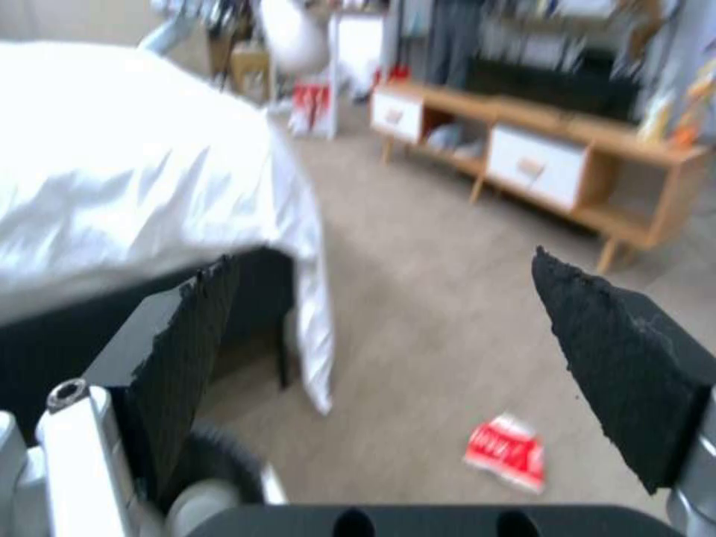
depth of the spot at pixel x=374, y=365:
107 cm
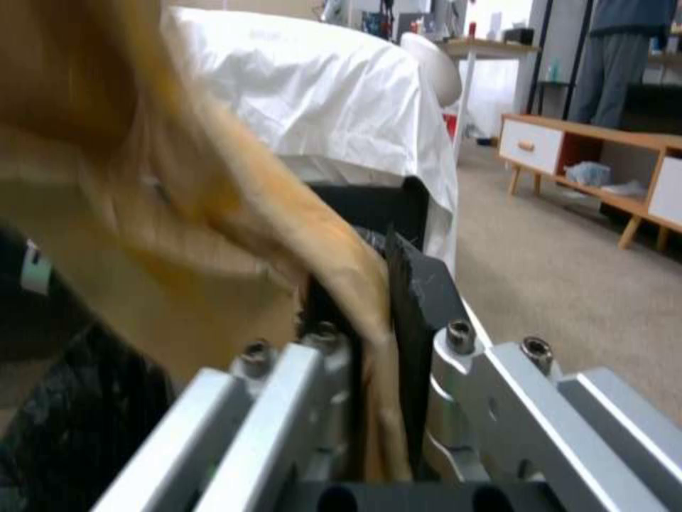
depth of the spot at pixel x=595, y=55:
236 cm
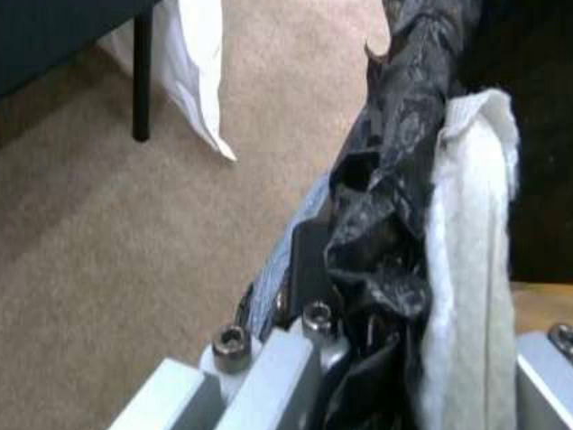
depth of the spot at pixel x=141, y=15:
60 cm
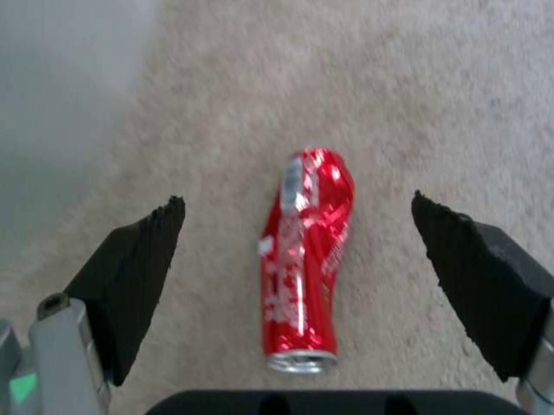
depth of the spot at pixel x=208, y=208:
29 cm
